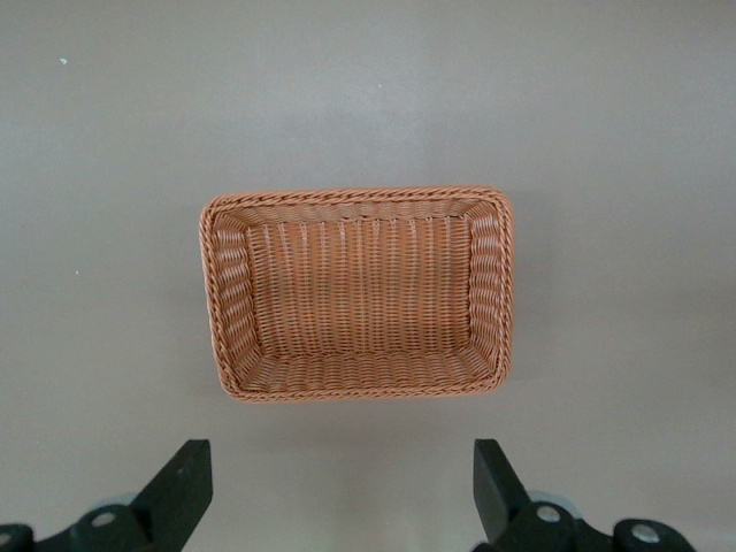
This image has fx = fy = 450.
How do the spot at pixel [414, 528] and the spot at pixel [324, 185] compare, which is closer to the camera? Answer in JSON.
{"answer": "spot at pixel [324, 185]"}
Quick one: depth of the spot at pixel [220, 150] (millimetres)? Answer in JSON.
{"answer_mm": 522}
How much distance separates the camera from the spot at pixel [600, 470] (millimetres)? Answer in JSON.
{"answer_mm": 623}
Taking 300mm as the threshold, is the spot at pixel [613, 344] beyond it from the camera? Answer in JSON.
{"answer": true}
